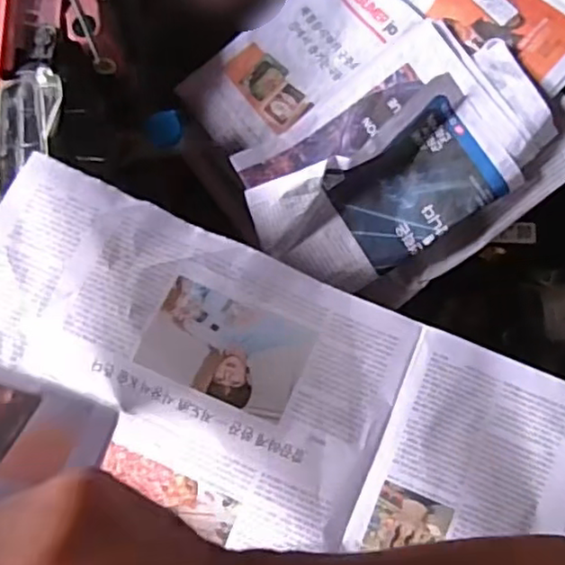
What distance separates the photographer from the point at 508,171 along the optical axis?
0.61m

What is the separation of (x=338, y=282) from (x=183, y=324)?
0.557 feet

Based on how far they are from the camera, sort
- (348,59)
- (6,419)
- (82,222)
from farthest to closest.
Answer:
(348,59)
(82,222)
(6,419)

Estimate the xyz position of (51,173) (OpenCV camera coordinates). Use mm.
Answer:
(-204, -100, 608)

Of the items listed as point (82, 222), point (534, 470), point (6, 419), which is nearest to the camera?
point (6, 419)

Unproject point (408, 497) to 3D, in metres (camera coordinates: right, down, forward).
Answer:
(0.106, 0.179, 0.536)

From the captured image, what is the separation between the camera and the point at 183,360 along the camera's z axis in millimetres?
567

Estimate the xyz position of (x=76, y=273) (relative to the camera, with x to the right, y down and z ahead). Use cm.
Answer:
(-17.5, -1.0, 58.7)

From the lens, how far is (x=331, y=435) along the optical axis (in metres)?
0.56

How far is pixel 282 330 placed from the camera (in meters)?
0.58

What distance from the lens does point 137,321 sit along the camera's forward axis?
0.57 meters

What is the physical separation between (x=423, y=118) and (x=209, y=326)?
297 millimetres

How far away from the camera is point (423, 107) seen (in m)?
0.63

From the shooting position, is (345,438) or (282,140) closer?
(345,438)

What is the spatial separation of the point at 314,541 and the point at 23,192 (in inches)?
15.50

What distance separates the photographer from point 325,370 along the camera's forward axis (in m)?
0.57

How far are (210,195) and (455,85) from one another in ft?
1.04

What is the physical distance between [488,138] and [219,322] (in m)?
0.32

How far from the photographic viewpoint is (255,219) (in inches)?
26.50

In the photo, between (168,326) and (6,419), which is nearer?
(6,419)

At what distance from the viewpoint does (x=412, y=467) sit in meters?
0.54

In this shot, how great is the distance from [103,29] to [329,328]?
394mm

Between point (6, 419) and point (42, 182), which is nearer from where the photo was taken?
point (6, 419)
